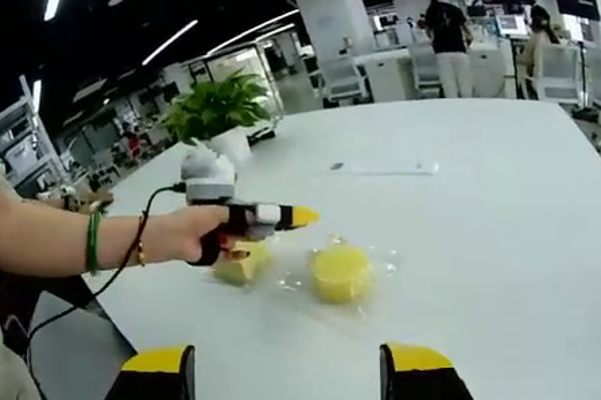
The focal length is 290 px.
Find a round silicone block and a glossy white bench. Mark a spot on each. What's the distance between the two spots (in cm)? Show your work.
Round silicone block: pixel (340, 271), depth ≈ 35.6 cm
Glossy white bench: pixel (500, 214), depth ≈ 36.6 cm
Gap in the image plane ≈ 28.8 cm
Depth gap = 36.6 − 35.6 = 1.0 cm
Straight-line distance = √(gap in the image plane² + depth gap²) = √(28.8² + 1.0²) = 28.8 cm
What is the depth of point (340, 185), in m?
0.62
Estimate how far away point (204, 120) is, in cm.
80.0
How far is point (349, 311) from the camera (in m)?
0.34
